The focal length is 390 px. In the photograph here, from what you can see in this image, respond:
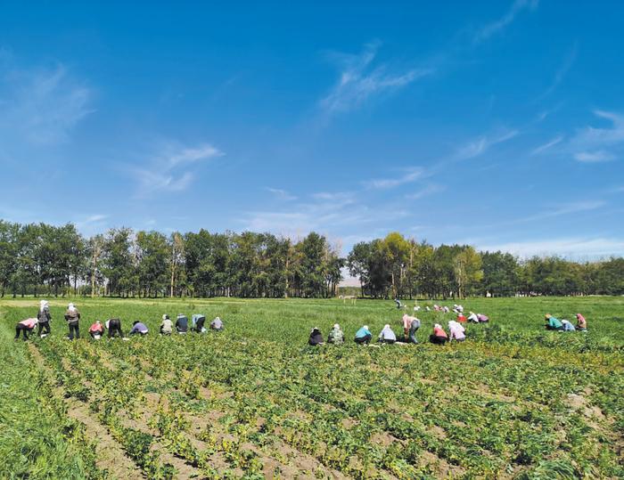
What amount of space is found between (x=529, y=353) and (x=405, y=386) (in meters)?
11.9

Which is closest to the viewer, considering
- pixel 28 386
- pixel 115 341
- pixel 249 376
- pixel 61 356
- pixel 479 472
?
pixel 479 472

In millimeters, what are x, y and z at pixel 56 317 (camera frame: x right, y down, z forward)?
(-24071, 7310, 36812)

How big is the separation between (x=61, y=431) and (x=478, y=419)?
32.8 ft

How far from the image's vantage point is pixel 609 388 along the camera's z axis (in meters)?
13.5

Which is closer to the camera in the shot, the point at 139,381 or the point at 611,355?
the point at 139,381

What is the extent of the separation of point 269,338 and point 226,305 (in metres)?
35.7

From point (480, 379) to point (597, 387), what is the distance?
3878 millimetres

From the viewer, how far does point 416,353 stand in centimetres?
2034

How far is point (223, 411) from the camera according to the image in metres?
10.8

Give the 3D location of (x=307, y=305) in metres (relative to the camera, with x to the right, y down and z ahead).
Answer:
(-0.75, 10.11, 59.84)

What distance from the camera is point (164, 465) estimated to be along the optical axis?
7184mm

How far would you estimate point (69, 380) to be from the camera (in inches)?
496

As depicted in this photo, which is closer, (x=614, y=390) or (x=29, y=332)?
(x=614, y=390)

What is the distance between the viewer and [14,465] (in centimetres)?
691

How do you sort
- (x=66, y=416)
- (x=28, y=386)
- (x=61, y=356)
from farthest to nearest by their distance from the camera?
(x=61, y=356), (x=28, y=386), (x=66, y=416)

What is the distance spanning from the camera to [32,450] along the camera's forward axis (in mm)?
7605

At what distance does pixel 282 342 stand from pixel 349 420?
14465mm

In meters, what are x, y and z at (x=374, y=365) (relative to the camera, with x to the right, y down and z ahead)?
(2.79, 5.59, 17.36)

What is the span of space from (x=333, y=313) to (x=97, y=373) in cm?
3118

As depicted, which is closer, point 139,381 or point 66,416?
point 66,416

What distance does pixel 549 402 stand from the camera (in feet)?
38.7

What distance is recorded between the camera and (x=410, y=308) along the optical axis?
54.8 meters
